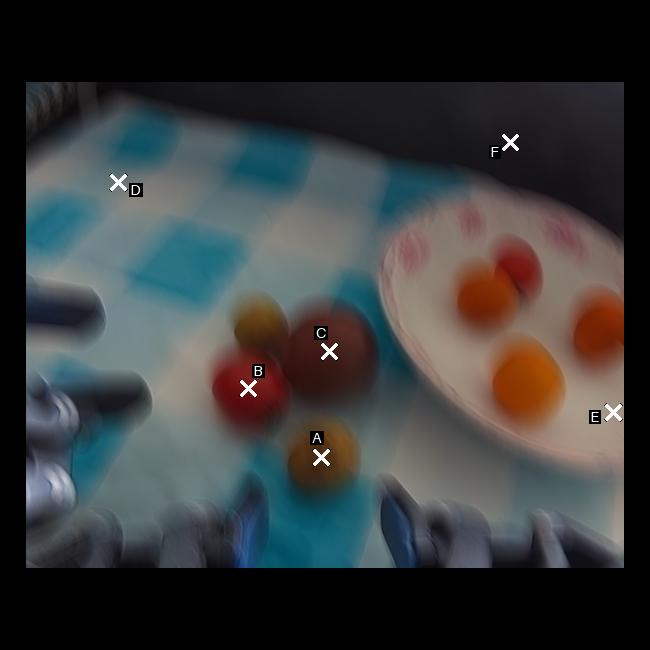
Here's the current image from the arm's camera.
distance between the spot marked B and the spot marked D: 210 mm
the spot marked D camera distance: 297 mm
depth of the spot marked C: 181 mm
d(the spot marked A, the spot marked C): 43 mm
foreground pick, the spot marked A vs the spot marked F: the spot marked A
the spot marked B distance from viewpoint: 177 mm
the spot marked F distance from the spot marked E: 178 mm
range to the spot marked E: 192 mm
